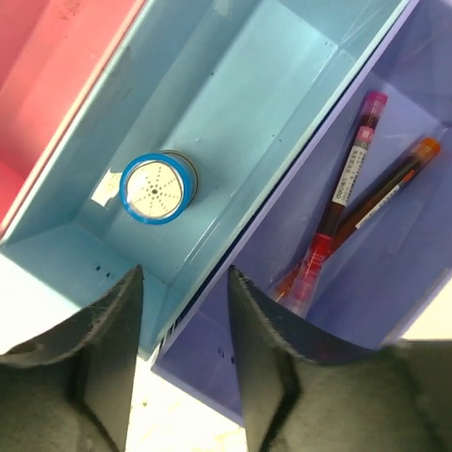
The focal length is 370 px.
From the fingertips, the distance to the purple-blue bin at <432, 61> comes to 135 millimeters.
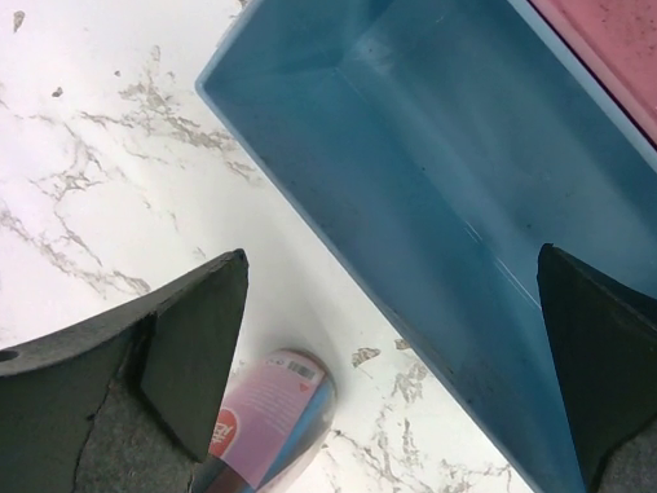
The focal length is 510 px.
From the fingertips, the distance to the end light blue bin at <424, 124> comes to 58 millimeters.
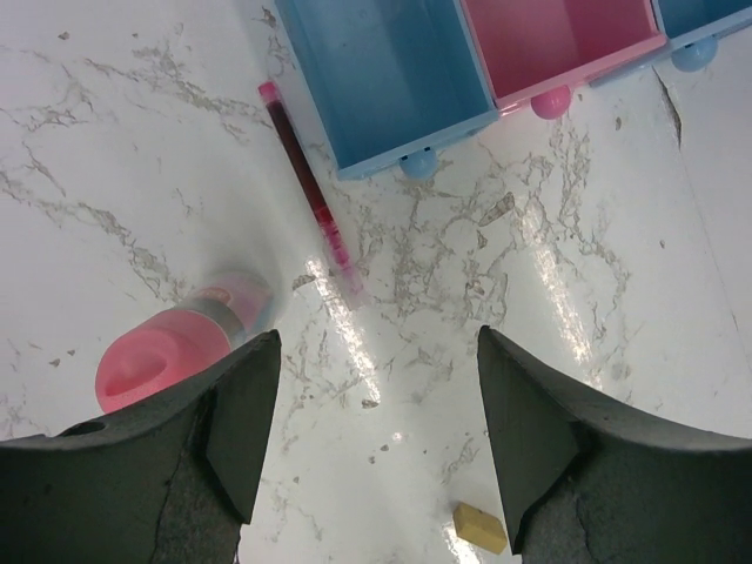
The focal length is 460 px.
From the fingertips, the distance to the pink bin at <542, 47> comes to 209 millimeters.
